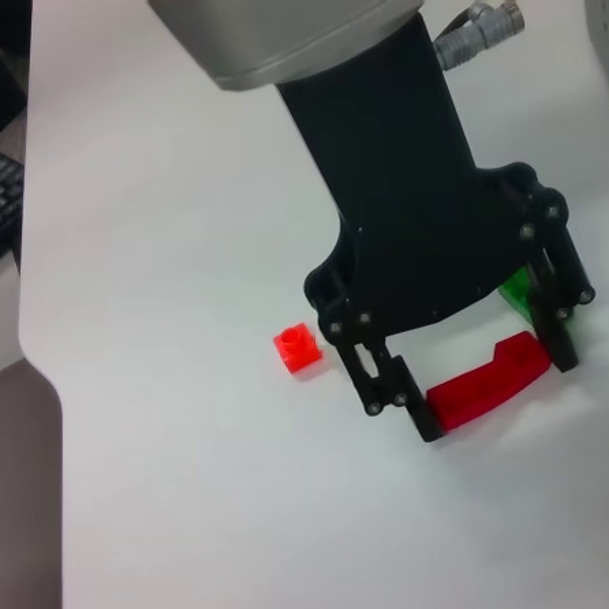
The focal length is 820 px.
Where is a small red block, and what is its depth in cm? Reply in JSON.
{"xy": [295, 344], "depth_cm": 34.4}
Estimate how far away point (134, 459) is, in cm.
34.8
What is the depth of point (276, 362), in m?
0.358
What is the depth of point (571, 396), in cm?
30.7
